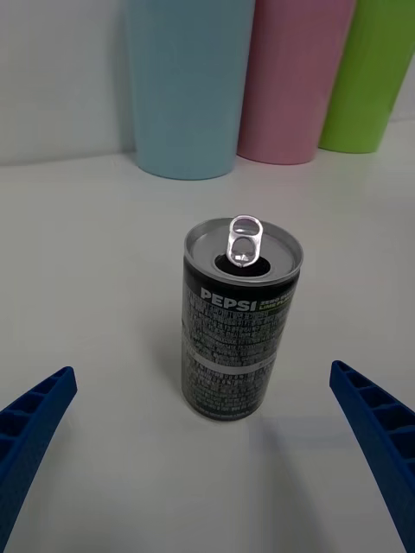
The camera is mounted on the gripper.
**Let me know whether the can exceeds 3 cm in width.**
yes

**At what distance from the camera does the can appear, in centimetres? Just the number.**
13.4

